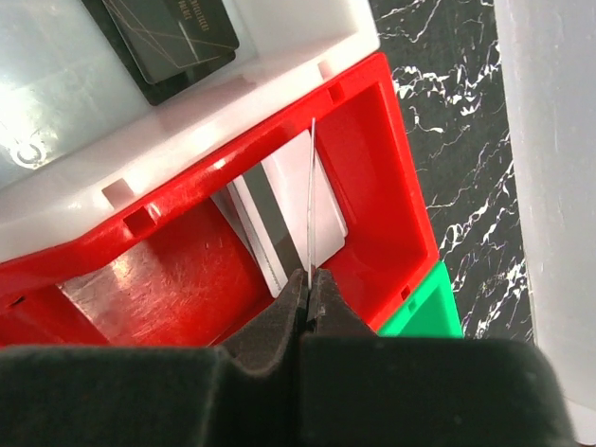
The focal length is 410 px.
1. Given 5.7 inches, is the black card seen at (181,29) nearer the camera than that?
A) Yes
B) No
B
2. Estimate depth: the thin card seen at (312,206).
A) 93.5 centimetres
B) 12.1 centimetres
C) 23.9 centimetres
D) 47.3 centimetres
C
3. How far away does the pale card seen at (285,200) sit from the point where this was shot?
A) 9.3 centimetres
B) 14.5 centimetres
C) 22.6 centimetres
C
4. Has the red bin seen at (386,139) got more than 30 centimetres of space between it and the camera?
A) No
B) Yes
A
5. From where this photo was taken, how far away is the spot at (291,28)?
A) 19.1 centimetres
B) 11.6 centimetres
A
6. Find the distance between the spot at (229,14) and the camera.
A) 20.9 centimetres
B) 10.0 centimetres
A
